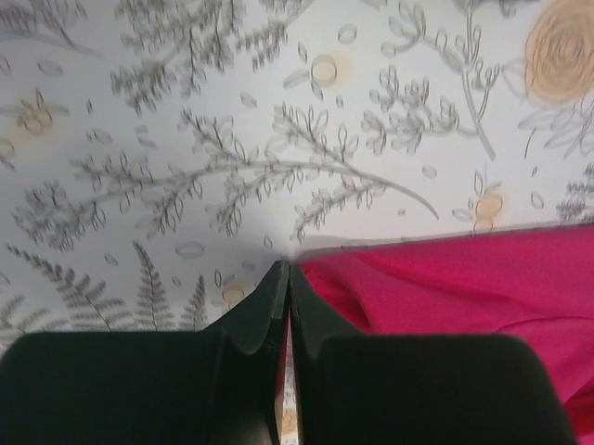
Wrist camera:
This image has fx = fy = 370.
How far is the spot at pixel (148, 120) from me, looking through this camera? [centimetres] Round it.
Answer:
Approximately 12 centimeters
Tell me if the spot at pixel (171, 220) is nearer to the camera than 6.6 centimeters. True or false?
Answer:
False
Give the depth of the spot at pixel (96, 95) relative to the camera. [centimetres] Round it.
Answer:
Approximately 12 centimeters
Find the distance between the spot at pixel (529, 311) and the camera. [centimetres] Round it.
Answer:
Approximately 18 centimeters
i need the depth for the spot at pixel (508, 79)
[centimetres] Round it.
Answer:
Approximately 14 centimeters
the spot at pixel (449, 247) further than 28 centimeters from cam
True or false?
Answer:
False
